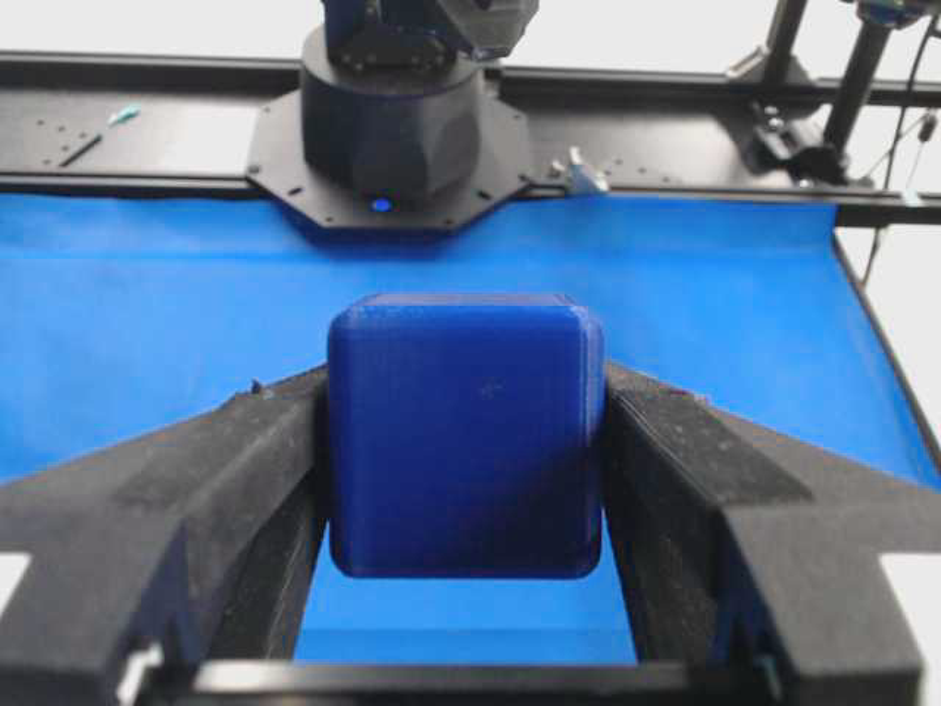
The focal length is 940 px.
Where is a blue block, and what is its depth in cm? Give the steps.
Position in the image: (468, 396)
Endpoints: (331, 436), (594, 436)
Size in the image = 594 - 331 = 263 px
True size ≈ 4.1 cm
Distance = focal length · true size / size in the image = 940 · 4.1 / 263 = 14.7 cm
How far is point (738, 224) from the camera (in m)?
0.637
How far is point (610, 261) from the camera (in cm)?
62.1
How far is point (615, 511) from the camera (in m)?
0.148
